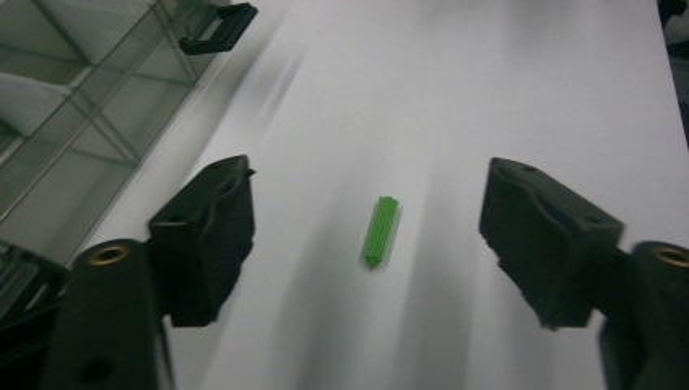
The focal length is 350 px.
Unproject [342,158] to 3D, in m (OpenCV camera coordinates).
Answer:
(-0.001, -0.015, 0.143)

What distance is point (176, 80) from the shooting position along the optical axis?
15.1 cm

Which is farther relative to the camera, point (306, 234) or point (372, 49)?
point (372, 49)

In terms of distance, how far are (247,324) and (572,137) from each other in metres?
0.143

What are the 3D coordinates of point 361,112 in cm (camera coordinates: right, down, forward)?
(0.8, -3.6, 15.5)

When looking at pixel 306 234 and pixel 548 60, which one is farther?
pixel 548 60

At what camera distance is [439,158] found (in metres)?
0.141

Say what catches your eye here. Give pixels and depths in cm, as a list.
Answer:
- green peg (379, 233): 12.3 cm

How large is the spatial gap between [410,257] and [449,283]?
1.5 cm

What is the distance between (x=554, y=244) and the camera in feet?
0.241

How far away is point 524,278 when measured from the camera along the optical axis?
84mm

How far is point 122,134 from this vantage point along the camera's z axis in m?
0.132

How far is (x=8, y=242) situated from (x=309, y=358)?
3.69 inches

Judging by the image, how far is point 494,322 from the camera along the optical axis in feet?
0.357

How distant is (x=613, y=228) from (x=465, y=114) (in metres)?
0.094

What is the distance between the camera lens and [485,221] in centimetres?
10.0

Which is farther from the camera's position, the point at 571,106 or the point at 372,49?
the point at 372,49

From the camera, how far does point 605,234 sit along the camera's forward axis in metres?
0.067
